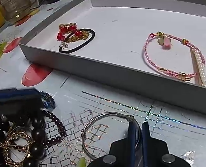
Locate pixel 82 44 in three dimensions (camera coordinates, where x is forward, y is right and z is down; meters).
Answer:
(0.227, -0.030, -0.055)

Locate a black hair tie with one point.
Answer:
(73, 37)

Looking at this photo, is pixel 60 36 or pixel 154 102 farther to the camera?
pixel 60 36

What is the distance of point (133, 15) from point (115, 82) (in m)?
0.16

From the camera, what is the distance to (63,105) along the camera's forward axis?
168 mm

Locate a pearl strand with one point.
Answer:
[173, 55]

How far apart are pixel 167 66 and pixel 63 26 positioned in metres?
0.20

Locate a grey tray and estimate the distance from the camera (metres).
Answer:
[138,87], 0.140 metres

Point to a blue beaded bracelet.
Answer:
(48, 98)

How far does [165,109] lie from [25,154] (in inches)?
5.59

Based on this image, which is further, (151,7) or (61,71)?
(151,7)

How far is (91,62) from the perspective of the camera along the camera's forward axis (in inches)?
5.79

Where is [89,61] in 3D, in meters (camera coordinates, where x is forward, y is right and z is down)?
(0.148, -0.013, -0.020)

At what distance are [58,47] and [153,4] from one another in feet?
0.58

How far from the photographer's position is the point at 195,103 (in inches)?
4.48

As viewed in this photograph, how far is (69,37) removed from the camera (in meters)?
0.25

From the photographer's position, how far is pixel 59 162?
127mm

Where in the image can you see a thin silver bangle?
(99,134)

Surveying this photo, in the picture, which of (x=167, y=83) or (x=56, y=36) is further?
(x=56, y=36)

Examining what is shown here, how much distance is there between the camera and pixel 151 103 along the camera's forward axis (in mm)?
142

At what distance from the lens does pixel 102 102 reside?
15.8cm

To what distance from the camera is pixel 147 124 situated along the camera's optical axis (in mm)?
115
